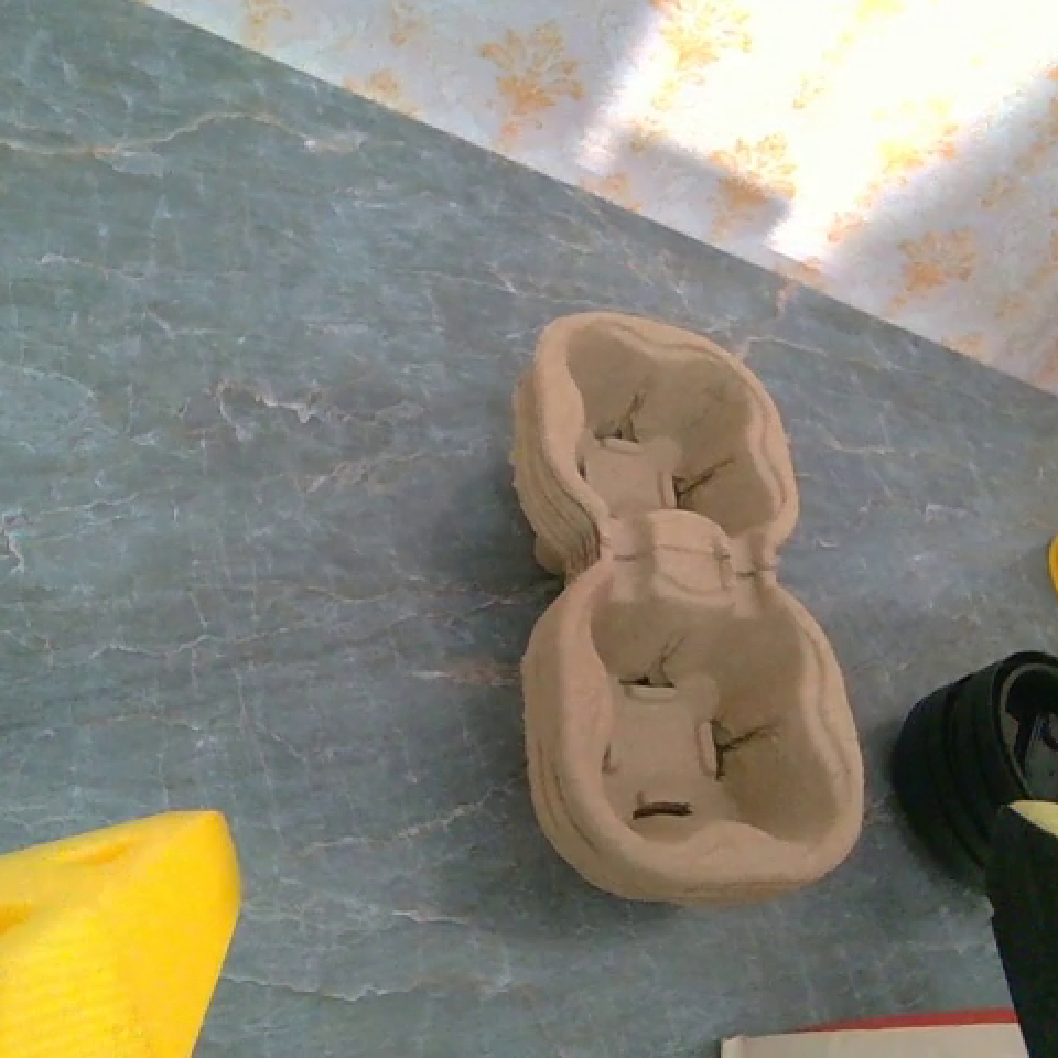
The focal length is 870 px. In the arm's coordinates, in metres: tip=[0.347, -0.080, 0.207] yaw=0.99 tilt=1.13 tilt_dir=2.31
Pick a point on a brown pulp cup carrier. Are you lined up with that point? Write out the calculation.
Brown pulp cup carrier: at (691, 728)
Going straight down, the gripper lands at: (286, 1023)
Error right in the image ≈ 0.115 m
Error up in the image ≈ 0.095 m
Image right, in the arm's axes = (cos(yaw), sin(yaw)) = (cos(0.99), sin(0.99)) = (0.549, 0.836)
Image up, in the arm's axes = (-sin(yaw), cos(yaw)) = (-0.836, 0.549)
Move = error right × image right + error up × image up = 0.115 × (0.549, 0.836) + 0.095 × (-0.836, 0.549) = (-0.016, 0.148) m
Target = tip + move = (0.347, -0.080) + (-0.016, 0.148) = (0.331, 0.068) m
Length of the move = √((-0.016)² + 0.148²) = 0.149 m
Lined up (within 0.02 m)? 0.149 ≥ 0.02, so no
